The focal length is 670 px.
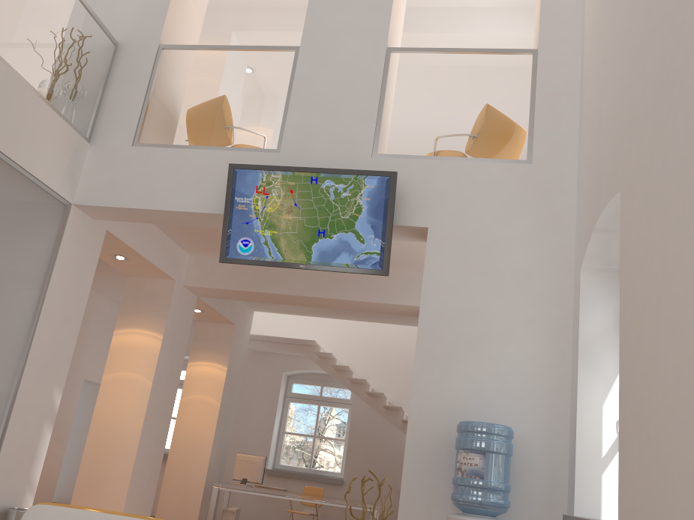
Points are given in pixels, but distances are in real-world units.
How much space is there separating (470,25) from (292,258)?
4.83m

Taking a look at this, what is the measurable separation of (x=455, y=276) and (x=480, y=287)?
21 cm

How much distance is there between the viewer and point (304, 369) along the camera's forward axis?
38.2 ft

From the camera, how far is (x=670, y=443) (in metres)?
2.25

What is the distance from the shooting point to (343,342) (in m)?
11.7

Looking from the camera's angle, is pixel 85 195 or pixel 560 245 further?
pixel 85 195

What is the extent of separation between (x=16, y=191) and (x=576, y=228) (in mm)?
4343

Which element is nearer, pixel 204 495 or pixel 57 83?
pixel 57 83

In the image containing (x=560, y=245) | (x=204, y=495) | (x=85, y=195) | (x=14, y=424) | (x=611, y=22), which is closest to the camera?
(x=611, y=22)

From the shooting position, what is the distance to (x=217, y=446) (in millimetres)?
9739

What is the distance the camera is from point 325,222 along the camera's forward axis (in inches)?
207

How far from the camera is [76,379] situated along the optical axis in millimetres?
10700

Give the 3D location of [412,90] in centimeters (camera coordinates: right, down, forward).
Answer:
(56, -147, 574)

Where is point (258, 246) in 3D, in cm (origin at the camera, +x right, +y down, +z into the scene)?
(-71, -11, 536)

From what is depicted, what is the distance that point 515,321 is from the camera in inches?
194

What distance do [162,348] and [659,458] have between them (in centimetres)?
634

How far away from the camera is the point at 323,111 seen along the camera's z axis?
5.79 m

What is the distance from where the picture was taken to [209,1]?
922 centimetres

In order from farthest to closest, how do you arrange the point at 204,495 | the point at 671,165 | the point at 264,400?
the point at 264,400 > the point at 204,495 > the point at 671,165

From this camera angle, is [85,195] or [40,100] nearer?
[40,100]

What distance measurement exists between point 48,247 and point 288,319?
661cm

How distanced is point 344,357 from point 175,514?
12.3ft

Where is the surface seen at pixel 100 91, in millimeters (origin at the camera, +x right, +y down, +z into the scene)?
(-2303, -1579, 6222)
